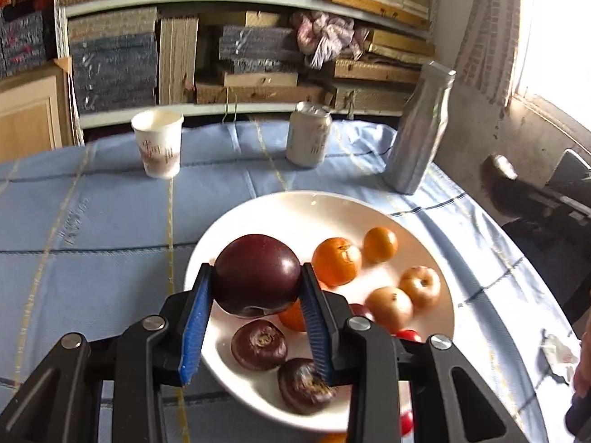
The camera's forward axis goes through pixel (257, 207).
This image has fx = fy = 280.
Q1. camera frame is x right, y down, z forward. where is the smooth dark red plum, in m?
A1. [0.000, 0.028, 0.108]

